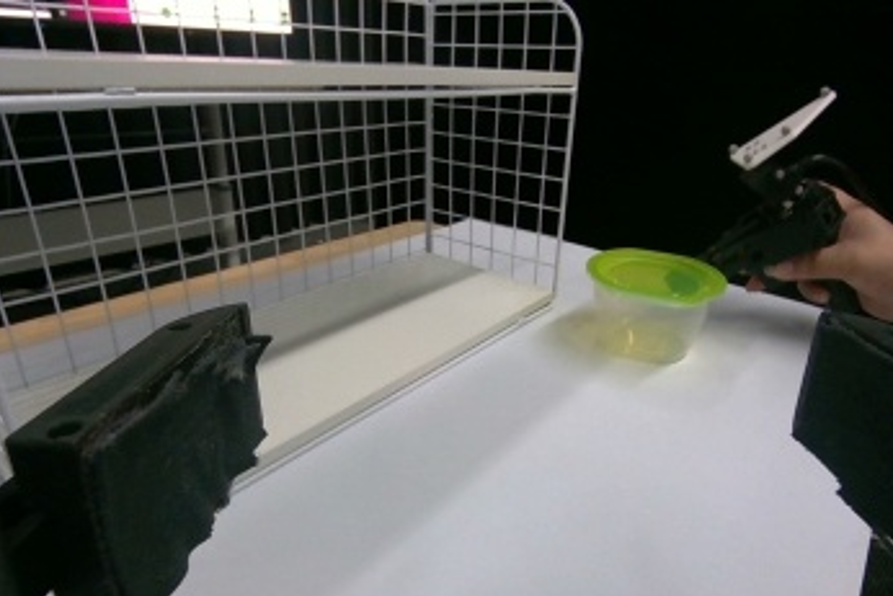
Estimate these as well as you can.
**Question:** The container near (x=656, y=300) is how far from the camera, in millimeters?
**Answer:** I'd say 379 millimeters.

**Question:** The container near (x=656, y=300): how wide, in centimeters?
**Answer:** Just about 7.8 centimeters.

